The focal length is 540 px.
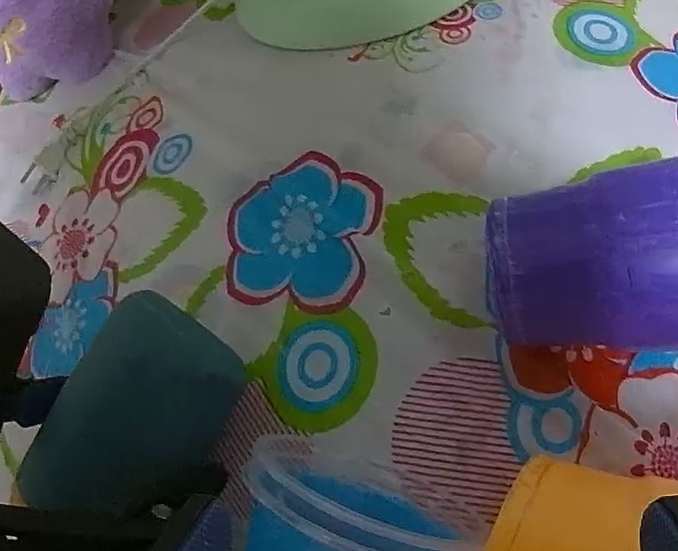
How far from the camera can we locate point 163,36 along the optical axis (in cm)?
36.4

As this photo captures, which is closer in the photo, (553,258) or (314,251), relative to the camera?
(553,258)

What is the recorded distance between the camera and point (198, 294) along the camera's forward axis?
0.252m

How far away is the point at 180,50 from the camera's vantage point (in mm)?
345

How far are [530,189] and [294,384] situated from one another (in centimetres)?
13.1

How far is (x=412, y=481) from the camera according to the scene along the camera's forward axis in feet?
0.614

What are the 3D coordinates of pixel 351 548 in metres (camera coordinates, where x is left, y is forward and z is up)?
(-0.001, 0.120, -0.067)

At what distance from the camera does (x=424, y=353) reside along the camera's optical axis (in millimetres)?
206

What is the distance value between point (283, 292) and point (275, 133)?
0.308 ft

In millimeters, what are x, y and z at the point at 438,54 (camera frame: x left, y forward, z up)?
(-49, 271, 122)

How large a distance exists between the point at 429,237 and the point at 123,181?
0.192 meters

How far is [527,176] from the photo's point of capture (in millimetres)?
225

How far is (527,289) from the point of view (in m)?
0.156

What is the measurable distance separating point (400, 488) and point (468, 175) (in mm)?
138

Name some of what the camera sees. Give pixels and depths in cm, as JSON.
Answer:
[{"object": "purple cup", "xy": [613, 264], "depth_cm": 14.0}]

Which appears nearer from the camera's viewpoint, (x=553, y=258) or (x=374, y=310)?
(x=553, y=258)

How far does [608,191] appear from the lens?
14.8 cm

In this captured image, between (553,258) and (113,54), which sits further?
(113,54)
